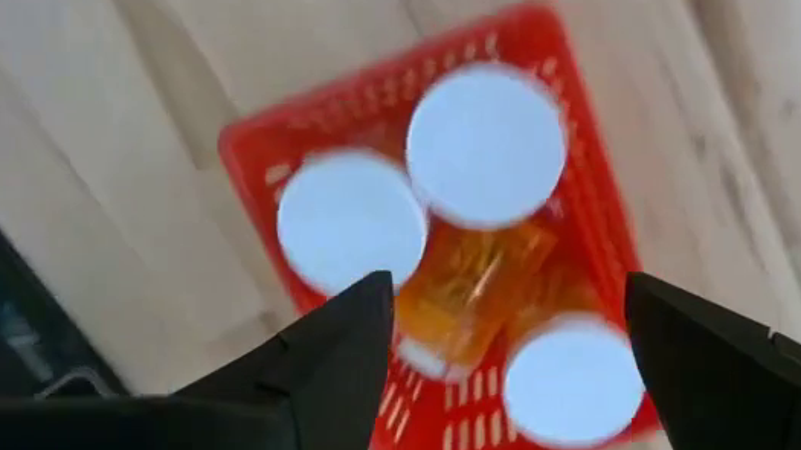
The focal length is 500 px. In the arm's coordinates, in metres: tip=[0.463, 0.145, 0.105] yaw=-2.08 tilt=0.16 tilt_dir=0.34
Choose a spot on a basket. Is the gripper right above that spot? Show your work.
Basket: pixel (446, 435)
Going straight down, the gripper lands at: (524, 186)
Offset right in the image ≈ -0.028 m
Offset up in the image ≈ -0.098 m
Image right, in the arm's axes = (cos(yaw), sin(yaw)) = (cos(-2.08), sin(-2.08)) = (-0.487, -0.873)
Image up, in the arm's axes = (-sin(yaw), cos(yaw)) = (0.873, -0.487)
Move = offset right × image right + offset up × image up = -0.028 × (-0.487, -0.873) + (-0.098) × (0.873, -0.487) = (-0.072, 0.072) m
New position = tip + move = (0.463, 0.145) + (-0.072, 0.072) = (0.391, 0.217) m
Length of the move = √((-0.072)² + 0.072²) = 0.102 m
Lined up (within 0.02 m)? 0.102 ≥ 0.02, so no
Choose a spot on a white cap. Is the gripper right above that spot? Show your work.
White cap: pixel (350, 211)
Going straight down, the gripper lands at: (524, 186)
Offset right in the image ≈ -0.050 m
Offset up in the image ≈ 0.007 m (measured in the arm's xy plane; from this camera angle, the point appears below the landing spot)
Image right, in the arm's axes = (cos(yaw), sin(yaw)) = (cos(-2.08), sin(-2.08)) = (-0.487, -0.873)
Image up, in the arm's axes = (-sin(yaw), cos(yaw)) = (0.873, -0.487)
Move = offset right × image right + offset up × image up = -0.050 × (-0.487, -0.873) + 0.007 × (0.873, -0.487) = (0.030, 0.040) m
New position = tip + move = (0.463, 0.145) + (0.030, 0.040) = (0.493, 0.185) m
Length of the move = √(0.030² + 0.040²) = 0.050 m
Lined up (within 0.02 m)? 0.050 ≥ 0.02, so no
